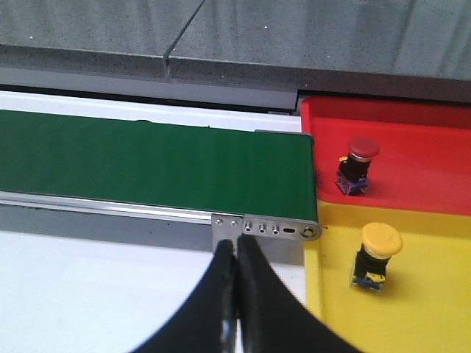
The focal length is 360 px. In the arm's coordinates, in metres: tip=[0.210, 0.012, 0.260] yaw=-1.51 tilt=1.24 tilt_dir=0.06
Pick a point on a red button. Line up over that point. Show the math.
Red button: at (363, 146)
Where the gripper would land: below the picture
Error right in the picture: about 0.154 m
Error up in the picture: about 0.291 m
Picture right, in the arm's axes = (cos(yaw), sin(yaw)) = (cos(-1.51), sin(-1.51)) = (0.061, -0.998)
Picture up, in the arm's axes = (-sin(yaw), cos(yaw)) = (0.998, 0.061)
Move = error right * picture right + error up * picture up = 0.154 * (0.061, -0.998) + 0.291 * (0.998, 0.061) = (0.300, -0.136) m
Goal = tip + move = (0.210, 0.012) + (0.300, -0.136) = (0.510, -0.124) m
Length of the move = sqrt(0.300^2 + (-0.136)^2) = 0.329 m
Already lined up (within 0.02 m)? 0.329 >= 0.02, so no
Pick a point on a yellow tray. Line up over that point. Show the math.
Yellow tray: at (419, 312)
Where the gripper would land: below the picture
Error right in the picture: about 0.179 m
Error up in the picture: about 0.120 m
Picture right, in the arm's axes = (cos(yaw), sin(yaw)) = (cos(-1.51), sin(-1.51)) = (0.061, -0.998)
Picture up, in the arm's axes = (-sin(yaw), cos(yaw)) = (0.998, 0.061)
Move = error right * picture right + error up * picture up = 0.179 * (0.061, -0.998) + 0.120 * (0.998, 0.061) = (0.131, -0.171) m
Goal = tip + move = (0.210, 0.012) + (0.131, -0.171) = (0.341, -0.159) m
Length of the move = sqrt(0.131^2 + (-0.171)^2) = 0.215 m
Already lined up (within 0.02 m)? 0.215 >= 0.02, so no
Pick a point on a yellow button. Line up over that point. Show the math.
Yellow button: at (381, 239)
Where the gripper would land: below the picture
Error right in the picture: about 0.132 m
Error up in the picture: about 0.152 m
Picture right, in the arm's axes = (cos(yaw), sin(yaw)) = (cos(-1.51), sin(-1.51)) = (0.061, -0.998)
Picture up, in the arm's axes = (-sin(yaw), cos(yaw)) = (0.998, 0.061)
Move = error right * picture right + error up * picture up = 0.132 * (0.061, -0.998) + 0.152 * (0.998, 0.061) = (0.160, -0.122) m
Goal = tip + move = (0.210, 0.012) + (0.160, -0.122) = (0.370, -0.110) m
Length of the move = sqrt(0.160^2 + (-0.122)^2) = 0.201 m
Already lined up (within 0.02 m)? 0.201 >= 0.02, so no
